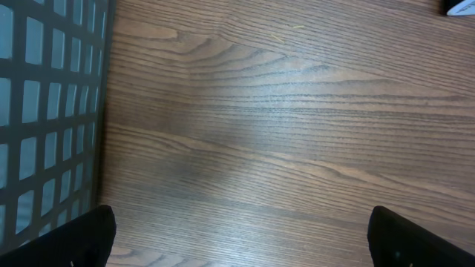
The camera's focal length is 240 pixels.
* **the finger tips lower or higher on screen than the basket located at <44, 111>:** lower
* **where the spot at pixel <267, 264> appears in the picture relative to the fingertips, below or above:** below
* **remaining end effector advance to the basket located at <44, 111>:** 9 centimeters
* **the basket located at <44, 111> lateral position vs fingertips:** left by 14 centimeters
